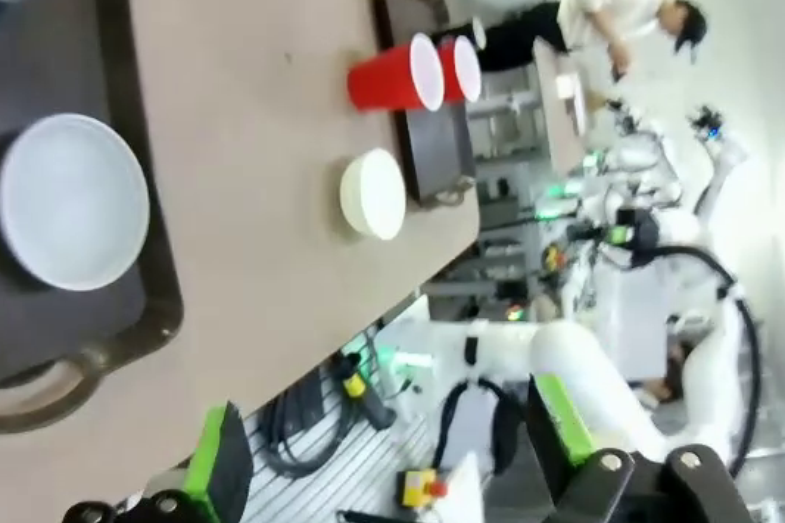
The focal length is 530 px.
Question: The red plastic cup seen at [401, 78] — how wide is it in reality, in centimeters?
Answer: 8.5

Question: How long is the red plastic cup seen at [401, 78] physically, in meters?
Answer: 0.135

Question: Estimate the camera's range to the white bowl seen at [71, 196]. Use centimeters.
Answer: 35.2

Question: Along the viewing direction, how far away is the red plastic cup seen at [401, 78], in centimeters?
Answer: 69.1

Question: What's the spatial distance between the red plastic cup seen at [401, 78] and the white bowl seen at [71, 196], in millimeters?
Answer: 461

